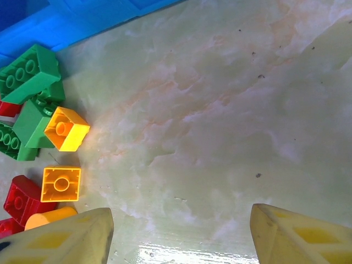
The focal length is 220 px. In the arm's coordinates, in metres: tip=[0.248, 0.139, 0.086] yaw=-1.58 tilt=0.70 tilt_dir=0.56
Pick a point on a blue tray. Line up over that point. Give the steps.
Blue tray: at (66, 22)
Going straight down, the gripper lands at: (222, 192)
Error right in the image: about -0.112 m
Error up in the image: about 0.142 m
Image right, in the arm's axes = (cos(yaw), sin(yaw)) = (cos(-1.58), sin(-1.58)) = (-0.009, -1.000)
Image up, in the arm's axes = (-sin(yaw), cos(yaw)) = (1.000, -0.009)
Move = error right * image right + error up * image up = -0.112 * (-0.009, -1.000) + 0.142 * (1.000, -0.009) = (0.143, 0.111) m
Target = tip + move = (0.248, 0.139) + (0.143, 0.111) = (0.391, 0.250) m
Length of the move = sqrt(0.143^2 + 0.111^2) = 0.181 m
Lined up already (within 0.02 m)? 0.181 >= 0.02, so no
